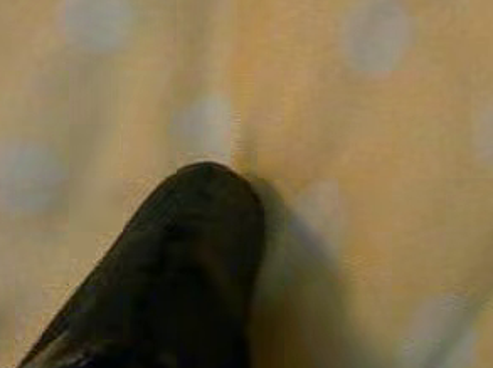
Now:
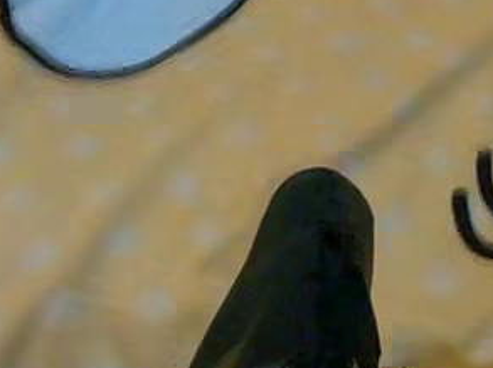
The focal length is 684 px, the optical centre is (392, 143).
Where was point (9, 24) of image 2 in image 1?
out of view
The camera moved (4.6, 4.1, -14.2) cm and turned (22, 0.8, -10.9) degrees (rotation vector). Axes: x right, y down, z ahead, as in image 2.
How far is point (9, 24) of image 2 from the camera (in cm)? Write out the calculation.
Match in image 1: out of view, so can't triangulate
Depth by eye ≈ 29.4 cm
